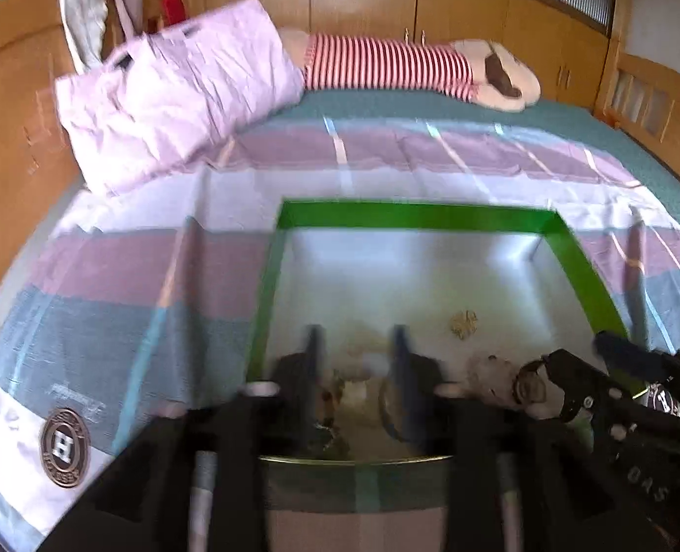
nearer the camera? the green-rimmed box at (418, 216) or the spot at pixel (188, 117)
green-rimmed box at (418, 216)
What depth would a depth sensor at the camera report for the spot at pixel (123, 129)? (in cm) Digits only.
38.2
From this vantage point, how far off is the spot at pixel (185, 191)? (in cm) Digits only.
40.2
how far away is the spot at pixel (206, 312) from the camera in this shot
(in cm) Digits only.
26.4
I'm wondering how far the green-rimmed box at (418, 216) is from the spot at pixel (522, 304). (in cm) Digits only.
14.0
